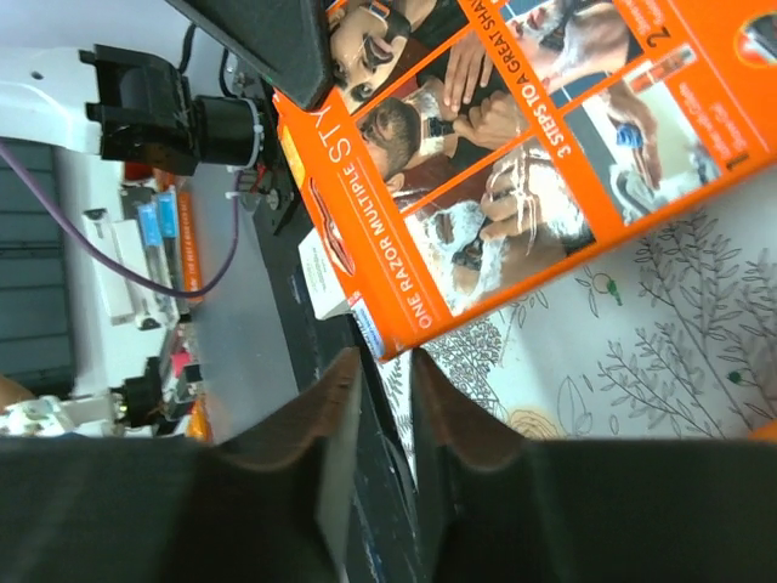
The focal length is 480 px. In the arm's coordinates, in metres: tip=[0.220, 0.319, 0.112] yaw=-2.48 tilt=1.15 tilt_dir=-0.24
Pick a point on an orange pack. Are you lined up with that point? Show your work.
Orange pack: at (494, 140)
Going straight down, the gripper lands at: (569, 331)
Gap right in the picture ≈ 0.040 m (measured in the arm's xy plane; from this camera angle, the point appears left of the landing spot)
Gap up in the picture ≈ 0.059 m
Picture right, in the arm's axes = (cos(yaw), sin(yaw)) = (cos(-2.48), sin(-2.48)) = (-0.789, -0.614)
Picture up, in the arm's axes = (-sin(yaw), cos(yaw)) = (0.614, -0.789)
Move = gap right × picture right + gap up × picture up = 0.040 × (-0.789, -0.614) + 0.059 × (0.614, -0.789) = (0.005, -0.071) m
Target = tip + move = (0.220, 0.319) + (0.005, -0.071) = (0.225, 0.248) m
Length of the move = √(0.005² + (-0.071)²) = 0.071 m
Lined up (within 0.02 m)? 0.071 ≥ 0.02, so no
